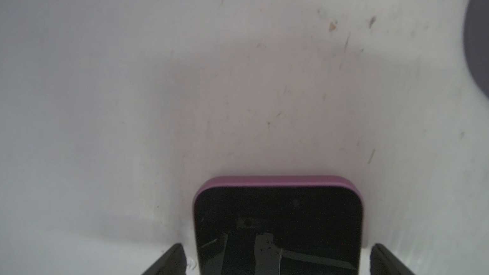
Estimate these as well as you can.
Lateral offset, tool tip to the purple phone, in m? Use a full sentence. Compared with the fingertips, the purple phone sits off to the side by 0.003 m right.
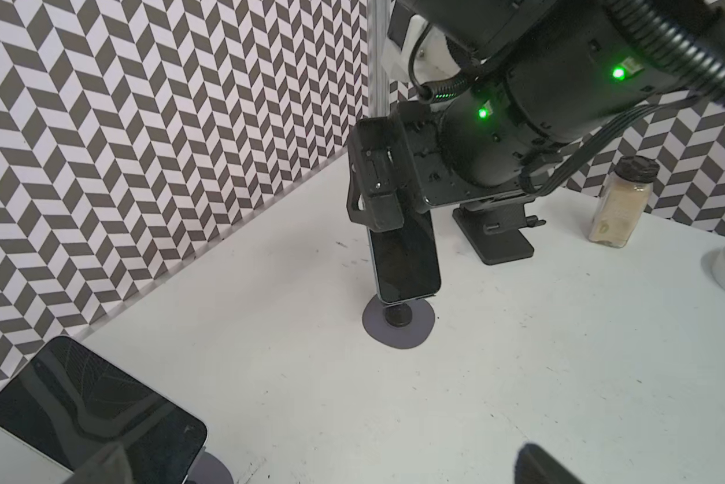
Lateral offset, tool tip to the phone stand @ x=400, y=326, in m? Use a full sentence. Compared with the fingertips, the phone stand @ x=400, y=326 sits off to the side by 0.105 m right.
